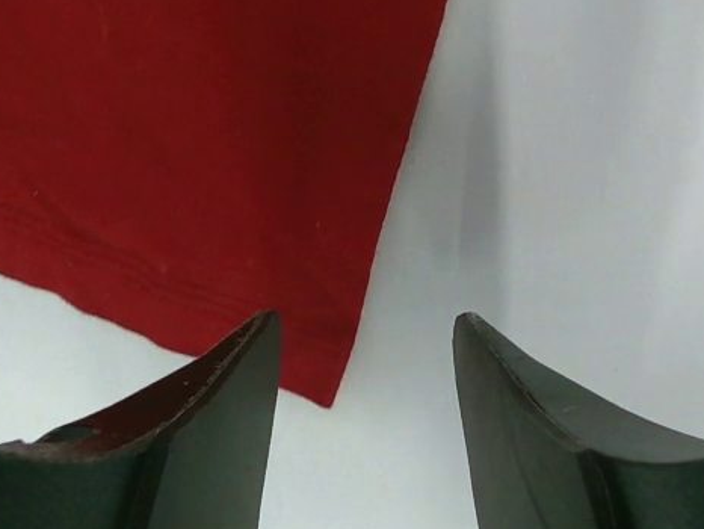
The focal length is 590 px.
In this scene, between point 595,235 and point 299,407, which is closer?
point 595,235

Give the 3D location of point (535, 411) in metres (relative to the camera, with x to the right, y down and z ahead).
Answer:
(0.027, 0.021, 0.085)

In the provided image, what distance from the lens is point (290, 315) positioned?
0.181m

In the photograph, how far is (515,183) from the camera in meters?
0.159

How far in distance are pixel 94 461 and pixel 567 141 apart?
135 mm

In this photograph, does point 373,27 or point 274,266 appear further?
point 274,266

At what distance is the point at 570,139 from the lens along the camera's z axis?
15.3cm

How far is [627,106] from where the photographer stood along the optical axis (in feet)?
0.484

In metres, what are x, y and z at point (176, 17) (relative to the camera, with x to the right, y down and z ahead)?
(-0.047, -0.066, 0.159)

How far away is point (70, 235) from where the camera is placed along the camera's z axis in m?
0.185

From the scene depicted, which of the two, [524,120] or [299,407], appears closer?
[524,120]

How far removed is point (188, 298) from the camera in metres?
0.185

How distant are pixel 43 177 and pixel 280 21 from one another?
88mm

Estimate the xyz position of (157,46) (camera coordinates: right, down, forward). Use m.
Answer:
(-0.053, -0.060, 0.162)

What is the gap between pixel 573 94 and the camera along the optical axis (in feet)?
0.489

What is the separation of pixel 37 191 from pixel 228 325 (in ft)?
0.235

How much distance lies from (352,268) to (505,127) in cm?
5.8

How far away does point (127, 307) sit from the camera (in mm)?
191

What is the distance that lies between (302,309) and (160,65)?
3.12 inches

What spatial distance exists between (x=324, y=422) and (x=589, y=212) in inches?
4.15

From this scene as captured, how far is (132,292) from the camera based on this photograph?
0.618 ft
